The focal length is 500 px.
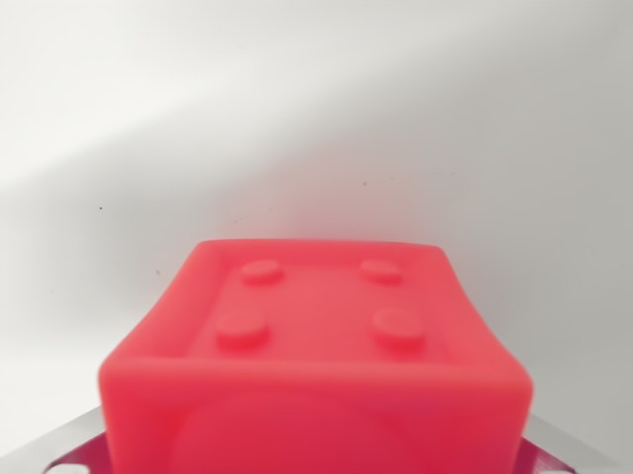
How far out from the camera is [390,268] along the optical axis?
0.306 ft

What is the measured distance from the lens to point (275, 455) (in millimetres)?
69

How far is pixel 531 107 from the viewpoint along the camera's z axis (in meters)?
0.110

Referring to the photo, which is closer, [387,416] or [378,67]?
[387,416]

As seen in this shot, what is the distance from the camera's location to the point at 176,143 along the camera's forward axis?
11.2cm

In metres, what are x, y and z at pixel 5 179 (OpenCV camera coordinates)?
(-0.072, -0.013, 0.114)

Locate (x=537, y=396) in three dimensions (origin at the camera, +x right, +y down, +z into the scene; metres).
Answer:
(0.056, 0.041, 0.131)

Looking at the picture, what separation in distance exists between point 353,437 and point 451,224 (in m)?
0.063

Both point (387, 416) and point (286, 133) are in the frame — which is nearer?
point (387, 416)

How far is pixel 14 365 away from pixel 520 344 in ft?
0.422

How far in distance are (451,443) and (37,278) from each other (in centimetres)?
10.3

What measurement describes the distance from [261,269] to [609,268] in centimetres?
8.5

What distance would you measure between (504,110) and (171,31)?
73 mm

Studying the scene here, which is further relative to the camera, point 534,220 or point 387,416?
point 534,220

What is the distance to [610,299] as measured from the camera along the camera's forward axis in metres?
0.123

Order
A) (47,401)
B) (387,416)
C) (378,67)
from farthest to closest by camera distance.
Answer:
(47,401)
(378,67)
(387,416)

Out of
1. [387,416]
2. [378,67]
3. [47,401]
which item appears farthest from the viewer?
[47,401]

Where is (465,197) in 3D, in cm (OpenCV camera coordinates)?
(3.3, -0.9, 11.6)

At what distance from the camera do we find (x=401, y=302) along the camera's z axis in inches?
3.32

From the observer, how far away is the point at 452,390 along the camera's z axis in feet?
0.218

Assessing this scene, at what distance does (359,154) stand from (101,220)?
0.203ft

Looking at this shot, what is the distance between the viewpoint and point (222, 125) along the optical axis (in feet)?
0.364

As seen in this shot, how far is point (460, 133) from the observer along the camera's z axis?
4.38 inches
